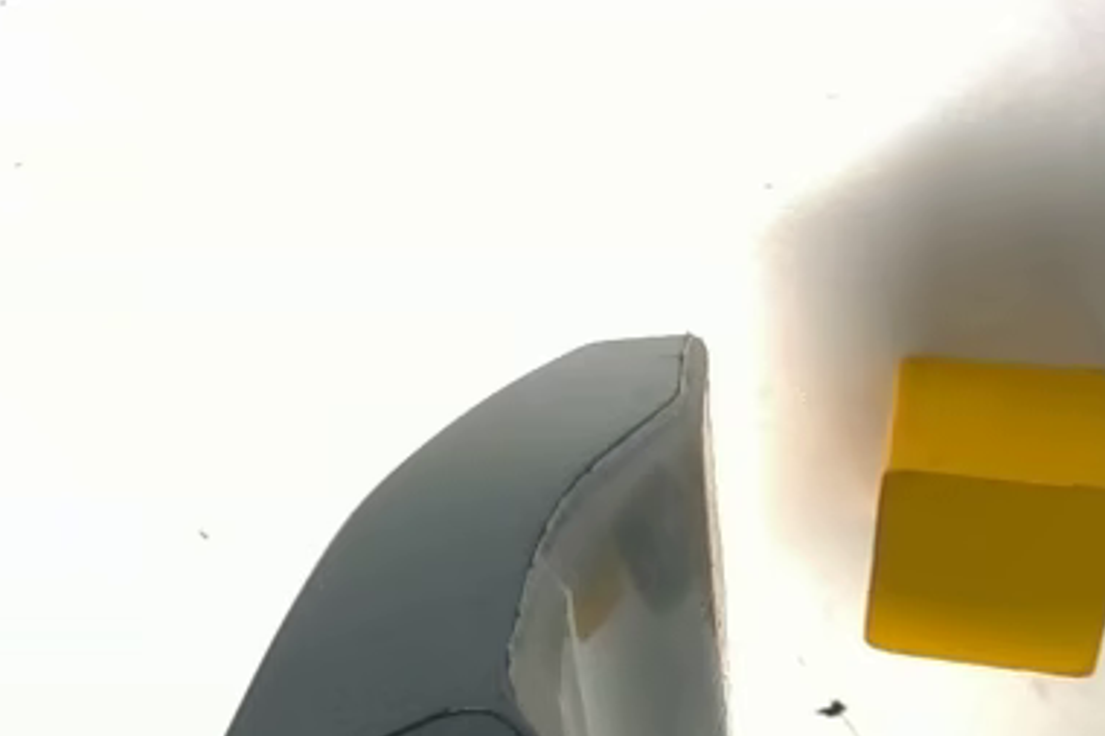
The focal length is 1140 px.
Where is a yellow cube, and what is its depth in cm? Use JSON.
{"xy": [1007, 481], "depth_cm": 18.0}
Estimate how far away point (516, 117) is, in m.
0.207
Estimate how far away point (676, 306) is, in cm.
22.1
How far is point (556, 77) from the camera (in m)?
0.201
